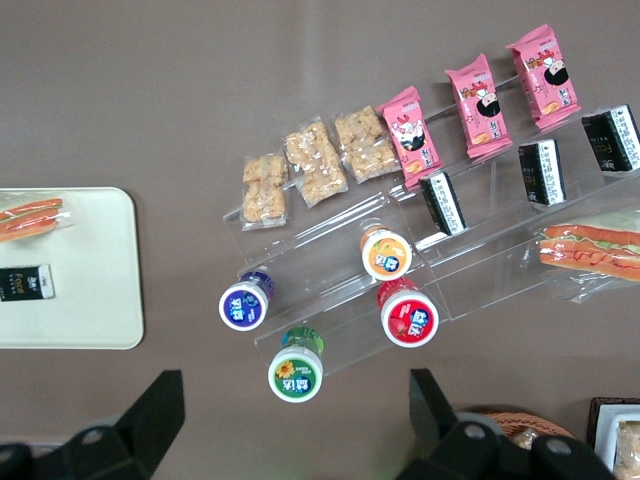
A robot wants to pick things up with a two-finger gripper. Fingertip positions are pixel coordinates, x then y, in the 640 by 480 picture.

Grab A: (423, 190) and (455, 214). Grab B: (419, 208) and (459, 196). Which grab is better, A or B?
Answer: B

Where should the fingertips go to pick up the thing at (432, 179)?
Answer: [[420, 211], [459, 194]]

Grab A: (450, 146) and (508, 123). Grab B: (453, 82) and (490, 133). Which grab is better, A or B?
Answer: A

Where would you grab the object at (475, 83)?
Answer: [[443, 123], [501, 93]]

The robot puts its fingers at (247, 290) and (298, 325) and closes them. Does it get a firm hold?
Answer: No

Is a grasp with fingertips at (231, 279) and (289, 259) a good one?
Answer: No

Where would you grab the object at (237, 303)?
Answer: [[225, 281], [272, 320]]

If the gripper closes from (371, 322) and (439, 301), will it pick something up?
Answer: Yes

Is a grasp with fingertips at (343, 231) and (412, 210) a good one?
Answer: No

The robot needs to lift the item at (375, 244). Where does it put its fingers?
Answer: [[373, 293], [438, 294]]

